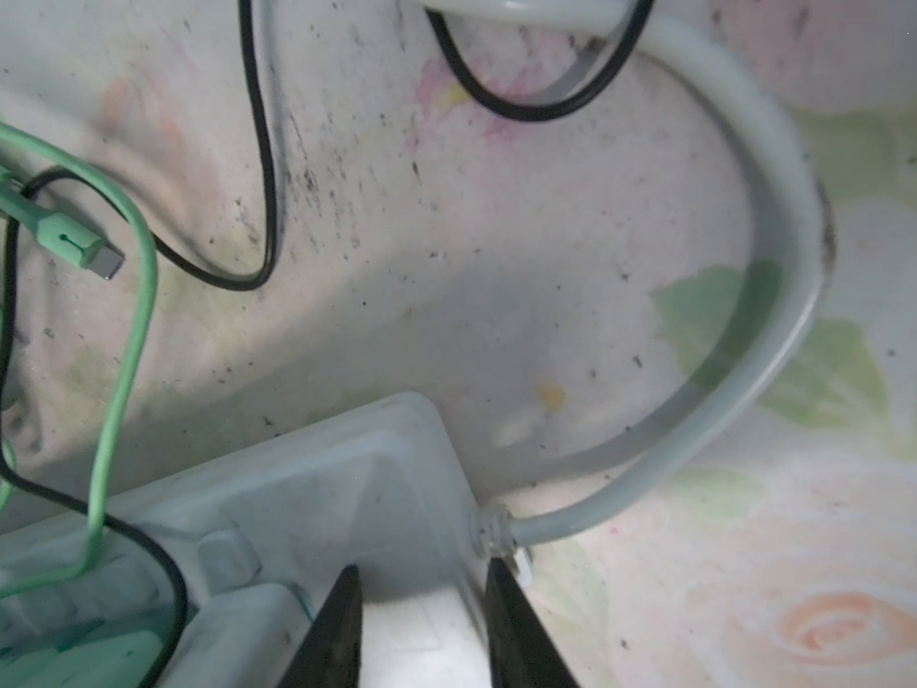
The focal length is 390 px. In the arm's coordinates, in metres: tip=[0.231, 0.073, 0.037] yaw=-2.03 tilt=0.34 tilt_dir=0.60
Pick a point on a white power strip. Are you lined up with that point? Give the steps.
White power strip: at (353, 491)
Where the gripper would land: (414, 582)
Offset right in the image ≈ -0.014 m
Offset up in the image ≈ 0.023 m
Image right, in the arm's axes = (cos(yaw), sin(yaw)) = (cos(-2.03), sin(-2.03)) = (-0.443, -0.896)
Image up, in the arm's axes = (-sin(yaw), cos(yaw)) = (0.896, -0.443)
Move = offset right · image right + offset up · image up = -0.014 · (-0.443, -0.896) + 0.023 · (0.896, -0.443) = (0.027, 0.002) m
Target = tip + move = (0.231, 0.073) + (0.027, 0.002) = (0.258, 0.075) m
Distance to move = √(0.027² + 0.002²) = 0.027 m
Lined up (within 0.02 m)? 0.027 ≥ 0.02, so no
